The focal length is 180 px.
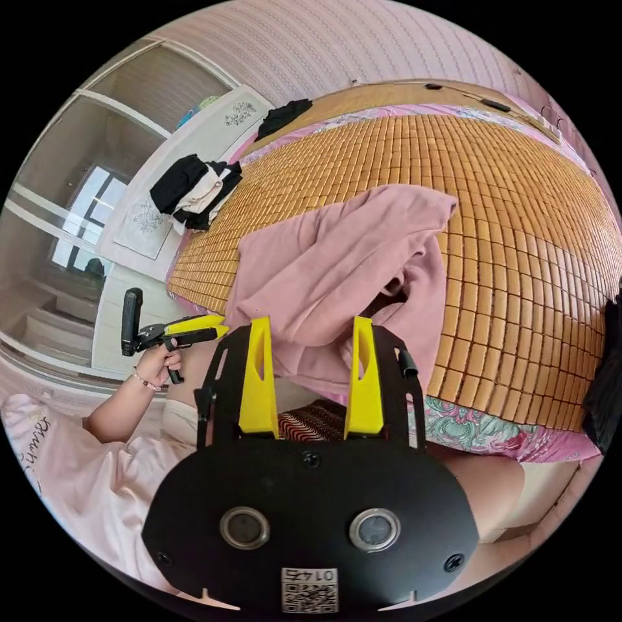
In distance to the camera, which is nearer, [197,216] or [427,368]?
[427,368]

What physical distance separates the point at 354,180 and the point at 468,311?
359 mm

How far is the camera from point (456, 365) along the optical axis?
0.178 m

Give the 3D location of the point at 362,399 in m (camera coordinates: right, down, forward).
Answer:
(0.021, 0.033, 0.068)

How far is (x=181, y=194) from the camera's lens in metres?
0.498

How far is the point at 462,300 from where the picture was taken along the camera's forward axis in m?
0.191

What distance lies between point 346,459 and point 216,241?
2.436 ft

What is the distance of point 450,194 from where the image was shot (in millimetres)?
223

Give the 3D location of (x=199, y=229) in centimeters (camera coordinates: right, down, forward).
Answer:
(-52.1, -41.8, 70.3)

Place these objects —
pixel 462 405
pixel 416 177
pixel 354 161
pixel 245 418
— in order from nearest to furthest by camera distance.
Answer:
pixel 245 418, pixel 462 405, pixel 416 177, pixel 354 161

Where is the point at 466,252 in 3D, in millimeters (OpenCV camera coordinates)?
(228, -97, 197)

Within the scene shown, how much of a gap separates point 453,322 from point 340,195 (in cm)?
33.4

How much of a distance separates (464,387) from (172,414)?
49.3 cm

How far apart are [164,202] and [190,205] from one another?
108mm

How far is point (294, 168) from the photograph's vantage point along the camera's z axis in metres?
0.488

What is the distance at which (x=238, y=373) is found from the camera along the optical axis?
0.078 m

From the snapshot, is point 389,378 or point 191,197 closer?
point 389,378

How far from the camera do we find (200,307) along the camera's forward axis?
524mm

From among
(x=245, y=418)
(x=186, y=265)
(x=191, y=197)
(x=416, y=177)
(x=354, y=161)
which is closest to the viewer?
(x=245, y=418)

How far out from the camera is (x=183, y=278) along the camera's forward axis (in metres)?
0.699

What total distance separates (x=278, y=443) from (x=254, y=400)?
0.024 m

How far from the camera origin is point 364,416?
6.2 centimetres

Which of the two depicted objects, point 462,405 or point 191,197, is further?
point 191,197
